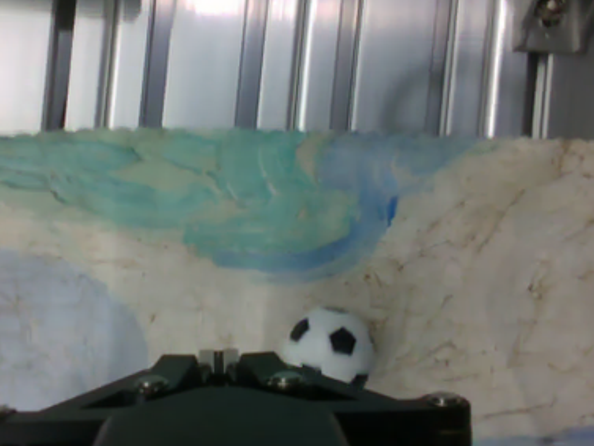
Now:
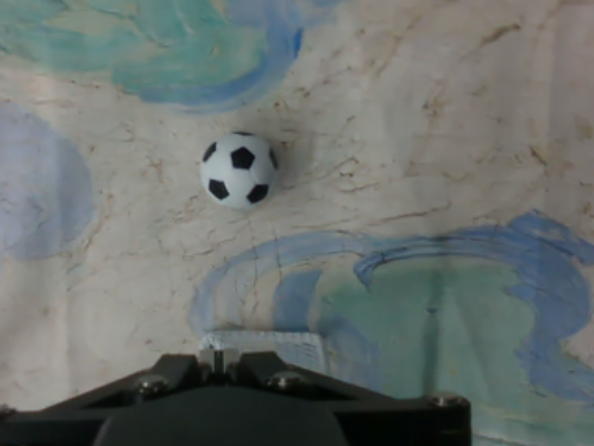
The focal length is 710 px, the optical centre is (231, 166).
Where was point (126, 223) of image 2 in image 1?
hidden
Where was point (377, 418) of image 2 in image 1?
on the gripper
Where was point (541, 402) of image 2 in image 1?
out of view
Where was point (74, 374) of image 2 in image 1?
out of view
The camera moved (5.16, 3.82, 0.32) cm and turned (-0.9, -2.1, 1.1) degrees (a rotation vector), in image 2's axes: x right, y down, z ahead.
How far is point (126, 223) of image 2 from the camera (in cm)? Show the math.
Same point in image 1: hidden, so can't triangulate
Depth by eye ≈ 34.0 cm
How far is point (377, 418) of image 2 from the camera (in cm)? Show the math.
Same point in image 1: it moves with the camera, so can't triangulate
Depth by eye ≈ 11.6 cm
